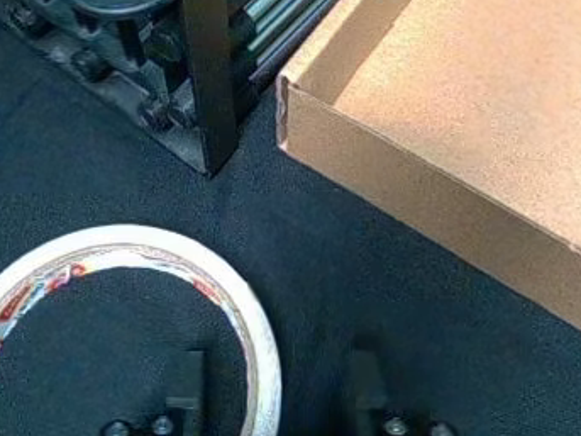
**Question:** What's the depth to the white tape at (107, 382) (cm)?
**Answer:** Roughly 18.6 centimeters from the viewpoint.

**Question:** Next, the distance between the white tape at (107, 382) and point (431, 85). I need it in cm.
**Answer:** About 14.3 centimeters.

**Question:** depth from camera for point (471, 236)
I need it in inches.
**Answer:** 7.5 inches, roughly.

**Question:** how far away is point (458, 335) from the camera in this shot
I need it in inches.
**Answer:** It's 7.6 inches away.

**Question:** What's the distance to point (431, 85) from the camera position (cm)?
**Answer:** The depth is 23.1 centimeters.

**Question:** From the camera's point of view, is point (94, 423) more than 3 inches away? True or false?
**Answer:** true

